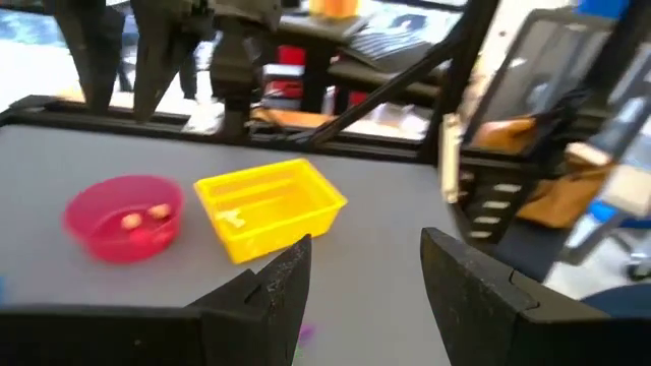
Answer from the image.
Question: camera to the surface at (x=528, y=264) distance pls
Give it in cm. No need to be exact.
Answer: About 91 cm

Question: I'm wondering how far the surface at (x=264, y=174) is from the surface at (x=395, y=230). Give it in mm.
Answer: About 197 mm

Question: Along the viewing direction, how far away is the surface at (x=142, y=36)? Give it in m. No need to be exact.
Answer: About 0.19 m

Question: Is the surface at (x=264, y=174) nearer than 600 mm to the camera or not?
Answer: Yes

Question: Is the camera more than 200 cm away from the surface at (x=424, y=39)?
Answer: No

